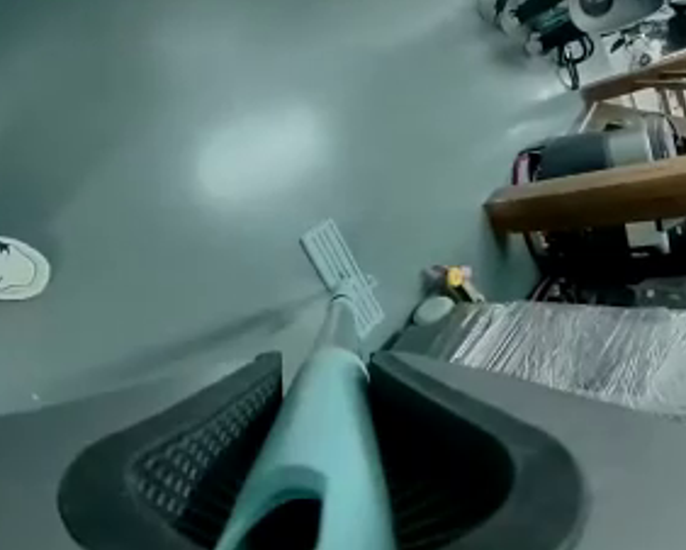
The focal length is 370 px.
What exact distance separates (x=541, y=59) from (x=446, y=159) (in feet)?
5.774

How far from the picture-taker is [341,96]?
1211mm

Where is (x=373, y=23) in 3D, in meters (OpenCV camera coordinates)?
(0.146, -1.041, 1.299)

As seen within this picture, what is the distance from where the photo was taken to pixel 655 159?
1.386 meters

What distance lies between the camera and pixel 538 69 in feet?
7.607

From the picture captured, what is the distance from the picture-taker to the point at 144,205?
85.6 cm

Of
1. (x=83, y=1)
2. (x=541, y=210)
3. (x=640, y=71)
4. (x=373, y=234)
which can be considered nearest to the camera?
(x=83, y=1)

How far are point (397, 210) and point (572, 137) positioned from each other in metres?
1.241

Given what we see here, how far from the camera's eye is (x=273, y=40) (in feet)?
3.376

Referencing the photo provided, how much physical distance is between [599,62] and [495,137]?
3.137 m

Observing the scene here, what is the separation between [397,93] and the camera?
1387 millimetres

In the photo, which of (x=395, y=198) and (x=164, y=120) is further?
(x=395, y=198)

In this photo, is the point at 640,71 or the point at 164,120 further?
the point at 640,71

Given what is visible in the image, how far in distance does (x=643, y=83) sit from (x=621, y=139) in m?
1.931

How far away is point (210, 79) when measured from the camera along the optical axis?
921mm

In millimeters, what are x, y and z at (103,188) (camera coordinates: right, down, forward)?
(-593, -185, 789)

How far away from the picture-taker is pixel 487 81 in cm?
183.6
